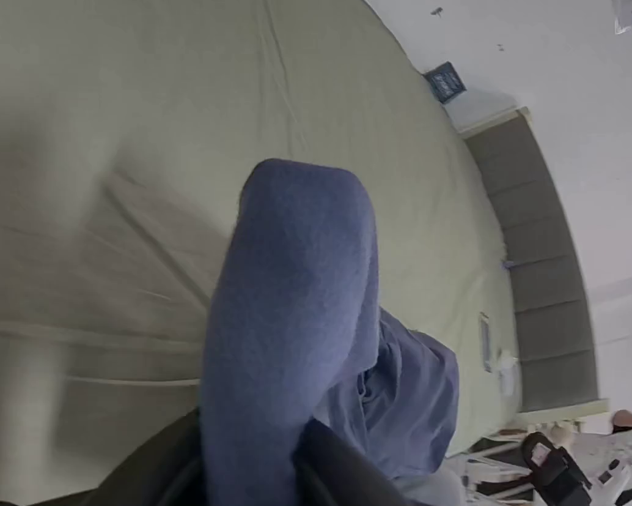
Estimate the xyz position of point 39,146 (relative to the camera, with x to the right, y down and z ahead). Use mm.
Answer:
(-133, -54, 127)

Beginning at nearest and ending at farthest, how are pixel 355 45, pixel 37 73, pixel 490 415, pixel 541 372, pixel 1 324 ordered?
pixel 1 324
pixel 37 73
pixel 355 45
pixel 490 415
pixel 541 372

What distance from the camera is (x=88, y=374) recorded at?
0.125m

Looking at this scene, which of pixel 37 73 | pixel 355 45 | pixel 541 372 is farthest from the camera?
pixel 541 372

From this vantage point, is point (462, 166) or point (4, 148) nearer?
point (4, 148)

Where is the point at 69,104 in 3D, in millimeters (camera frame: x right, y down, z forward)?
(-129, -82, 143)

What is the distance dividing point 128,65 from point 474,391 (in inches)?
29.38

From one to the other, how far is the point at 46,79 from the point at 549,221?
53.78 inches

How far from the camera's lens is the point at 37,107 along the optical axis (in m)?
0.128

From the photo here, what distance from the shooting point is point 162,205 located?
0.590ft

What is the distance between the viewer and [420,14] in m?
0.973

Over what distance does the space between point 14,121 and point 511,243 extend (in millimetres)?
1335

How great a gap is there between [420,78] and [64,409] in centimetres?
125.9

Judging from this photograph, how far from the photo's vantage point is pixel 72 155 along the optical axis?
141 millimetres

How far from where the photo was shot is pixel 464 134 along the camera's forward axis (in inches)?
56.02

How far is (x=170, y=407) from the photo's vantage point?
0.503 feet

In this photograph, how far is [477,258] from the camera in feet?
2.780

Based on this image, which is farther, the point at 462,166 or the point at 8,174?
the point at 462,166

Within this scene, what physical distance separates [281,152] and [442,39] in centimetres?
114.7

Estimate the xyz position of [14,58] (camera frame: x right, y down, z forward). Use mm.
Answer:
(-157, -108, 117)

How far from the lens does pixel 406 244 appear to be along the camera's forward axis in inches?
18.28

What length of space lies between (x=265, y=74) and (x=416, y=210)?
0.328 meters

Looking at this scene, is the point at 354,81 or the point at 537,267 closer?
the point at 354,81
